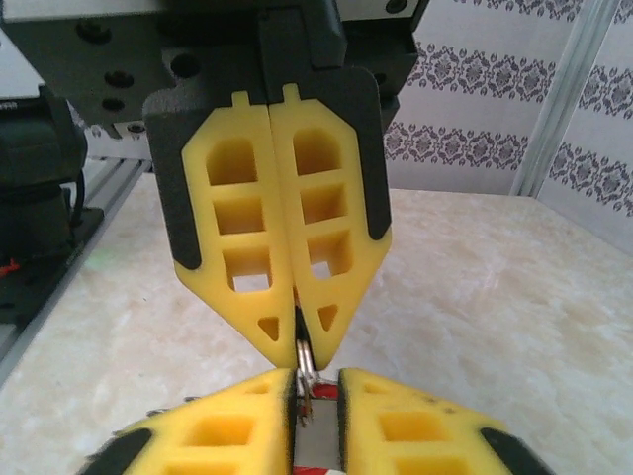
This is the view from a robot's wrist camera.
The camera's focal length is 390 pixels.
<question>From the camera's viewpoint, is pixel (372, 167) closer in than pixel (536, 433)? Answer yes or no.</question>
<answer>yes</answer>
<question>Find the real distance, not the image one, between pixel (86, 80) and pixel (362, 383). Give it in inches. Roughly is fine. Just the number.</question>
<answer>4</answer>
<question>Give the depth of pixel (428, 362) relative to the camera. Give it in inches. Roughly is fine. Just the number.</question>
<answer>12</answer>
